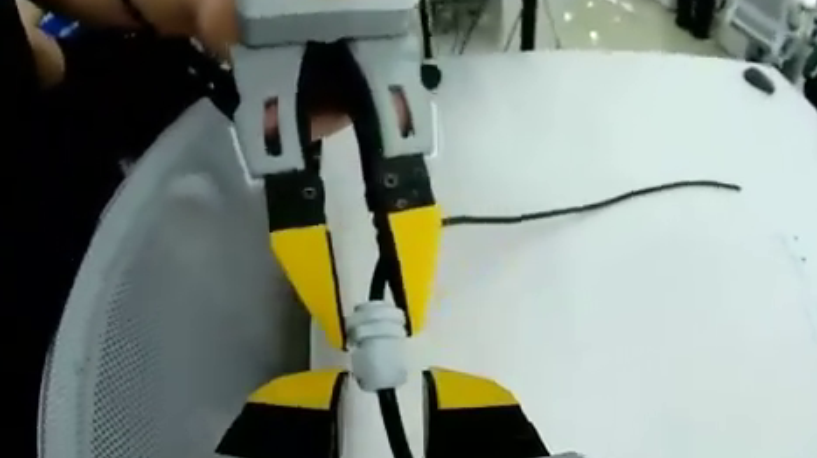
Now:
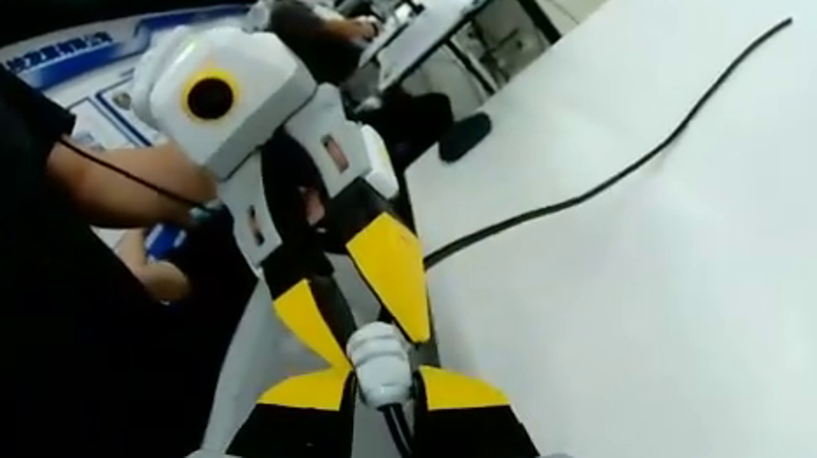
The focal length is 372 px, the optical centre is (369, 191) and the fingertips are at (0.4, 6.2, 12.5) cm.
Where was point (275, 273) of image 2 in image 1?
[279, 197]
